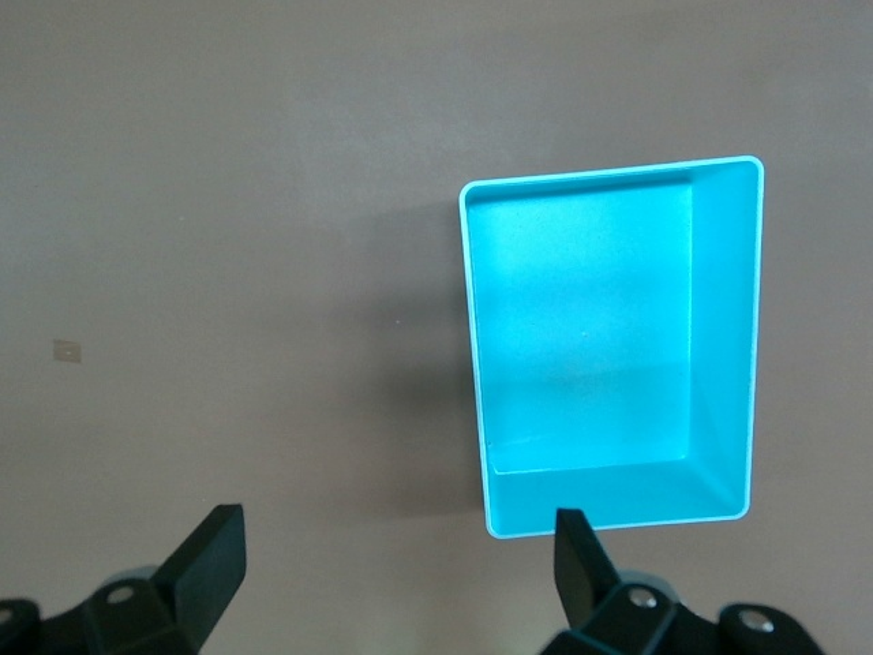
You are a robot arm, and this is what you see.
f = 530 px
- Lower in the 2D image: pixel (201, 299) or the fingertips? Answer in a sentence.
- The fingertips are lower in the 2D image.
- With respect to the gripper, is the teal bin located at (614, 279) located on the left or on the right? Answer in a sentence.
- Relative to the end effector, the teal bin located at (614, 279) falls on the right.
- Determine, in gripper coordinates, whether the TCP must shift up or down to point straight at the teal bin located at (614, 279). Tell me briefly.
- The gripper should go up.
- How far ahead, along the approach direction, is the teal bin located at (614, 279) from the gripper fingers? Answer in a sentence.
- The approach depth from the fingertips to the teal bin located at (614, 279) is about 37.6 centimetres.
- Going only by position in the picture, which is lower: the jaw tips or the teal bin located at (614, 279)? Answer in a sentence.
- The jaw tips are lower in the picture.
